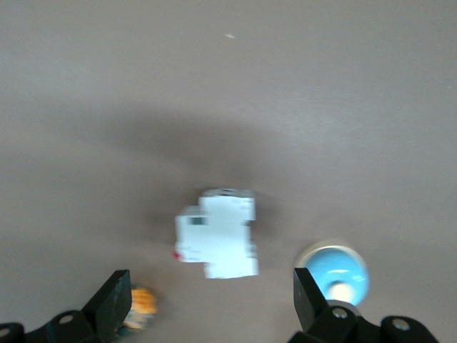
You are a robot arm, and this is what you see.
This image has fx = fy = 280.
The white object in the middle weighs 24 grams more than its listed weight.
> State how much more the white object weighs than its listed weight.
It weighs 24 grams more than its listed weight.
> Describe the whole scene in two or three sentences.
A white, step-shaped object sits near the middle of a plain grey surface, with a round blue item to its right and a small orange item to its lower left. Two black gripper fingers reach in from the bottom corners, partly in front of the blue and orange items. A soft shadow falls on the surface around the white object.
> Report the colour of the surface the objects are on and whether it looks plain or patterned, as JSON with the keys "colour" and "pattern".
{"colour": "grey", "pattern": "plain"}
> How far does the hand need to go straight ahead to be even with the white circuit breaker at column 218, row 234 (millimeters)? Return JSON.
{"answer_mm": 82}
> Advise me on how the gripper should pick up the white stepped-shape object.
Grip opposite sides gently, keeping level.
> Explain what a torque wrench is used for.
A torque wrench is used to tighten a bolt or nut to a specific, set tightness.
